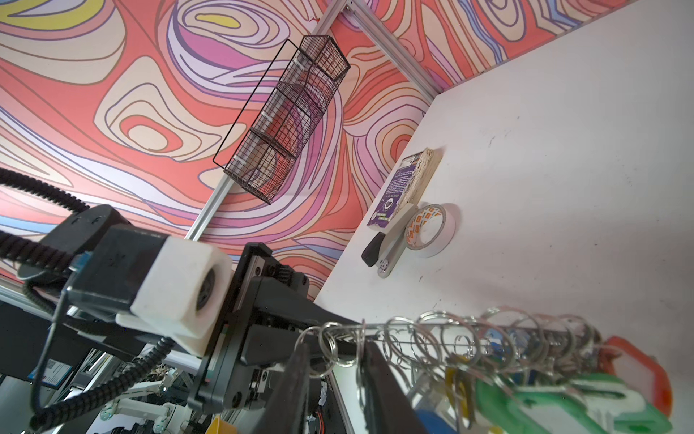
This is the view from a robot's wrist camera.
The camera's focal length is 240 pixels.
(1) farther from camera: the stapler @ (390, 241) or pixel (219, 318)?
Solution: the stapler @ (390, 241)
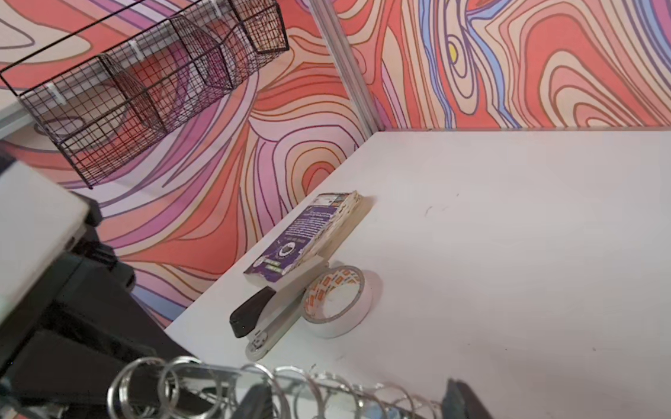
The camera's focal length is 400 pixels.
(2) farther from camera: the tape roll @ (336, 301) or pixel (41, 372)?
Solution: the tape roll @ (336, 301)
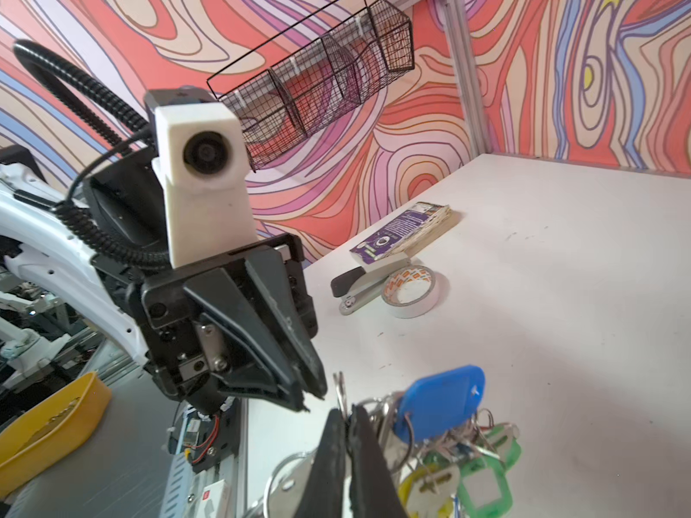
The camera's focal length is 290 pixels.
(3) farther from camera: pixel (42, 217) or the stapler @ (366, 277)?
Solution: the stapler @ (366, 277)
